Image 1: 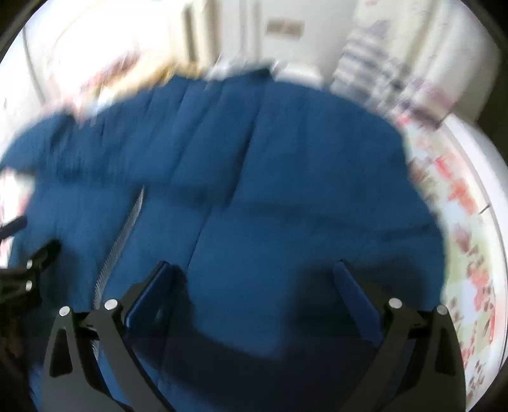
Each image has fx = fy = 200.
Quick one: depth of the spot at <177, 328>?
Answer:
92mm
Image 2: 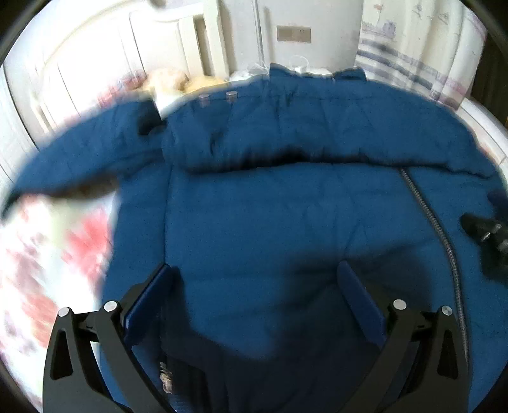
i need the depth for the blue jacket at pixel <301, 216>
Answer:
118mm
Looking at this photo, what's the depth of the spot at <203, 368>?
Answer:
72mm
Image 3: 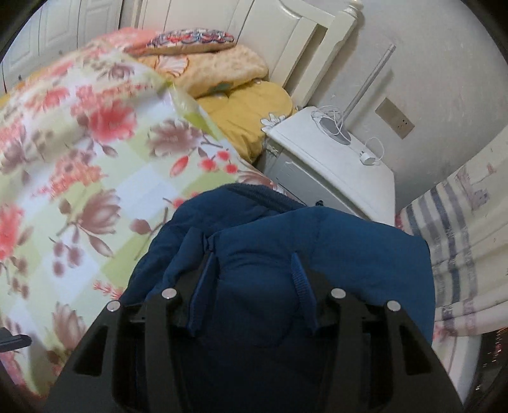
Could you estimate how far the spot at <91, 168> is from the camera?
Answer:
169mm
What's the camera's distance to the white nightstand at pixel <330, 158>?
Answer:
588mm
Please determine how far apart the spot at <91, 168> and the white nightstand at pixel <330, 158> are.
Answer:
617mm
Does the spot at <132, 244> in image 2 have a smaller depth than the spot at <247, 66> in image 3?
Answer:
yes
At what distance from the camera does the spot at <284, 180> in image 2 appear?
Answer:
137mm
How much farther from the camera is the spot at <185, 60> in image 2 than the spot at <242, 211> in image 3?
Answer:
590mm
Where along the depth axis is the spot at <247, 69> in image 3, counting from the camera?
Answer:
624mm
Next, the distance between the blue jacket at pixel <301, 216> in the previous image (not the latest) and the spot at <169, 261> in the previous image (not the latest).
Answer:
86mm
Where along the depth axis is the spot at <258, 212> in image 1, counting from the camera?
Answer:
131mm
